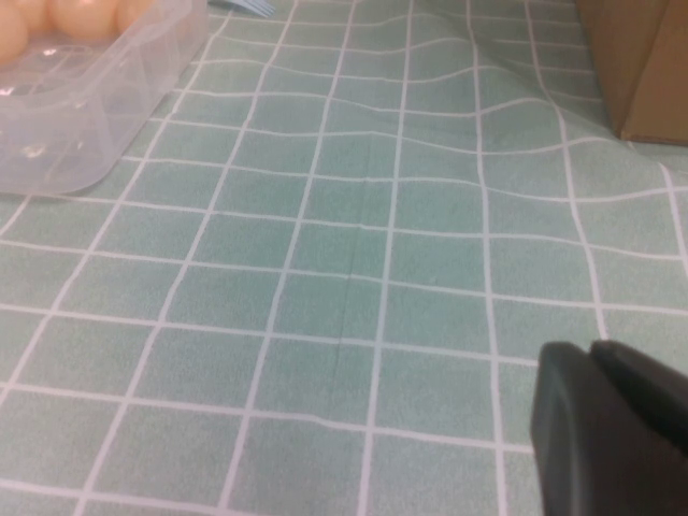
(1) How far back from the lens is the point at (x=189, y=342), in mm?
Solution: 273 millimetres
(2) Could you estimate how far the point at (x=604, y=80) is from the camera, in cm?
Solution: 40.9 centimetres
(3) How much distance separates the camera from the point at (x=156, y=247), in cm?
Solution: 31.7 centimetres
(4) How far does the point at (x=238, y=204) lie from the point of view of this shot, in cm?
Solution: 34.0 centimetres
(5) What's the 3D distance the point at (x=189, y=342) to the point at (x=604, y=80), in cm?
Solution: 30.5 centimetres
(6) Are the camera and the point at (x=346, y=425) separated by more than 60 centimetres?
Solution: No
